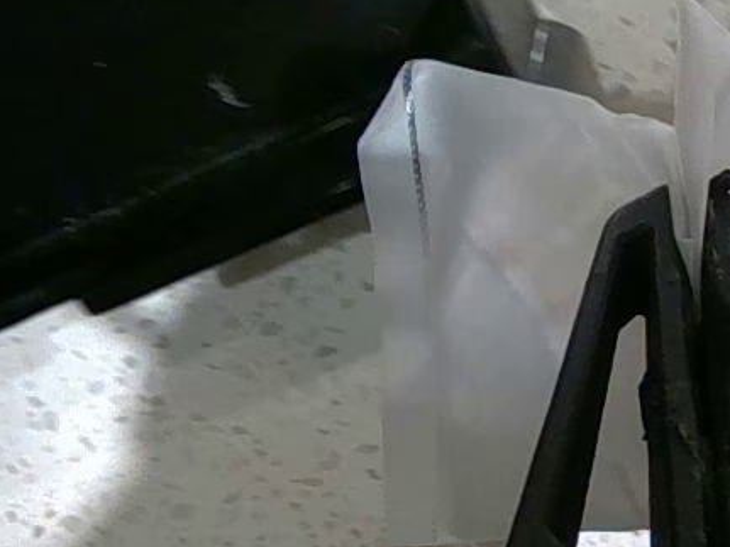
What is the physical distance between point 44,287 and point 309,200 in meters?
0.057

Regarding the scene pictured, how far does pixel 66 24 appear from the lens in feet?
0.698

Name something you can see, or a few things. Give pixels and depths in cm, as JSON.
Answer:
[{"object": "speckled counter", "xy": [17, 473], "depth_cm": 27.4}]

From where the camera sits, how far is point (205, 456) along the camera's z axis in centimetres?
26.1

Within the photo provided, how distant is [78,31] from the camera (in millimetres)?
213

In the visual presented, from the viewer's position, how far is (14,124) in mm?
223

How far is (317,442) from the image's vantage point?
25.2cm

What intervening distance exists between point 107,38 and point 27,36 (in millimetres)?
14

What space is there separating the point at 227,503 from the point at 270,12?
118mm

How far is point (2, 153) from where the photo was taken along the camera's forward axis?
226 millimetres

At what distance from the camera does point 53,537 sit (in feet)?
0.919

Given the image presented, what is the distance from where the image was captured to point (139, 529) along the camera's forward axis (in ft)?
0.898

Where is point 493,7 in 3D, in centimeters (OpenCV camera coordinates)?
(2.4, -4.8, 20.0)

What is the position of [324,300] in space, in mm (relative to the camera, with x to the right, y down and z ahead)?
(-7, 6, 237)
